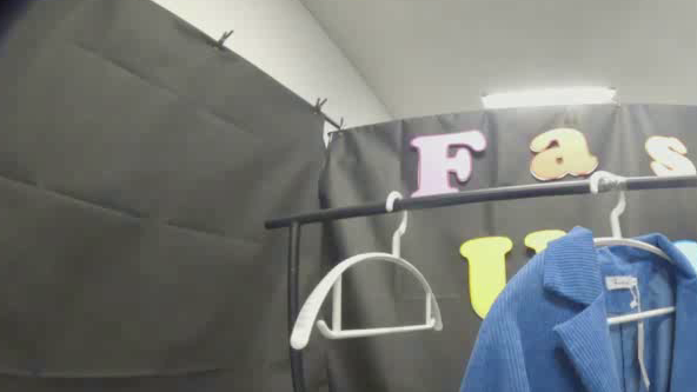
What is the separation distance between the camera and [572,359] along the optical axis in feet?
0.740

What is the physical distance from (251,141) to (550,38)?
2.051 m

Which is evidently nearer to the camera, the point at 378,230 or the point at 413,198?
the point at 413,198

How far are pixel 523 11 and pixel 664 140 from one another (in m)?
1.425

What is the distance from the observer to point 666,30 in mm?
1597

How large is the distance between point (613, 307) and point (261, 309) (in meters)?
0.953

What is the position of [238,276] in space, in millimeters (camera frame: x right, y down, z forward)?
(-328, 239, 1040)

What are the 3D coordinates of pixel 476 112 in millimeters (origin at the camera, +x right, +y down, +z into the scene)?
(478, -389, 1404)

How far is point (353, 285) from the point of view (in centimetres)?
117.9

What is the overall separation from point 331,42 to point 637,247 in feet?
7.932

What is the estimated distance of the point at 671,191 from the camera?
87.8cm

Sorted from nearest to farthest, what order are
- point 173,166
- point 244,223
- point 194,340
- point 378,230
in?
point 194,340
point 173,166
point 244,223
point 378,230

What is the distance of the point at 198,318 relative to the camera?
34.76 inches

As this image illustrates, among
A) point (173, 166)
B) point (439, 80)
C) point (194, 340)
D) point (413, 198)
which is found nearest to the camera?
point (413, 198)

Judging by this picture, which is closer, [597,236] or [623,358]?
[623,358]

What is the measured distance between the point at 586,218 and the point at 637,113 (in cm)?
58.5

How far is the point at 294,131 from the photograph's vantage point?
1.444m

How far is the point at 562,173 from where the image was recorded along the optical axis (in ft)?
3.645

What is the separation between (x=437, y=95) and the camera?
9.804 feet

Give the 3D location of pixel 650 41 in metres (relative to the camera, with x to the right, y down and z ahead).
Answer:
(1.844, -1.348, 1.763)

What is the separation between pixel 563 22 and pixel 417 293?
2112 mm

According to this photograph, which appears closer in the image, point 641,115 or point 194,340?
point 194,340

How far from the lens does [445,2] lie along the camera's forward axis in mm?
1984
